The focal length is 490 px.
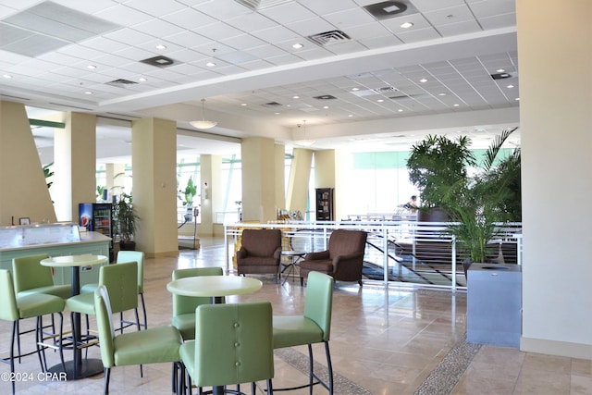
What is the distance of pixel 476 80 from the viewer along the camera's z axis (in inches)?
425

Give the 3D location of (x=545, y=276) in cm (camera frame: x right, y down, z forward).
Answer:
(230, 73, 450)

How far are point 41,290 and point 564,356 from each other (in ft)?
16.2

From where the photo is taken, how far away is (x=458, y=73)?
1020 centimetres

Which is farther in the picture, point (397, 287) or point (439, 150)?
point (439, 150)

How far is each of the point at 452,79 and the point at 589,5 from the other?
21.2ft

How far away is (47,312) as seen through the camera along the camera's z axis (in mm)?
4145

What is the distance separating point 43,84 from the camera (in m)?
9.19

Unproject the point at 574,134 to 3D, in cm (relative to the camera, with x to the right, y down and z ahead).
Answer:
(252, -57, 440)

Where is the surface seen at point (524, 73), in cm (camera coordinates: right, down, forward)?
(216, -117, 461)

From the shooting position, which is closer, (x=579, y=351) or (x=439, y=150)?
(x=579, y=351)

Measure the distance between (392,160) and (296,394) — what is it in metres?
21.9

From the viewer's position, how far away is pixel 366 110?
14.5 m

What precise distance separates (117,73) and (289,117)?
7.56 meters

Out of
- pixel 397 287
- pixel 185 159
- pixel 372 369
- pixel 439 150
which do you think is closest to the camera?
pixel 372 369

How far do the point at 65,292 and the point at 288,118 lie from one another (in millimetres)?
11609

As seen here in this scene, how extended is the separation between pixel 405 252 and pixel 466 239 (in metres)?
3.35

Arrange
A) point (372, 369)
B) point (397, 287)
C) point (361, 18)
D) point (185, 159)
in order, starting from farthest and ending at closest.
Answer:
point (185, 159), point (397, 287), point (361, 18), point (372, 369)

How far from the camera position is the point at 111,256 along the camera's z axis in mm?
11953

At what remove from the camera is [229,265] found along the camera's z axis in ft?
35.2

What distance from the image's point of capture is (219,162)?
22.1 meters

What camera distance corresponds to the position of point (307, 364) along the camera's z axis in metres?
4.29

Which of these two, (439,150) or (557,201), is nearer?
(557,201)
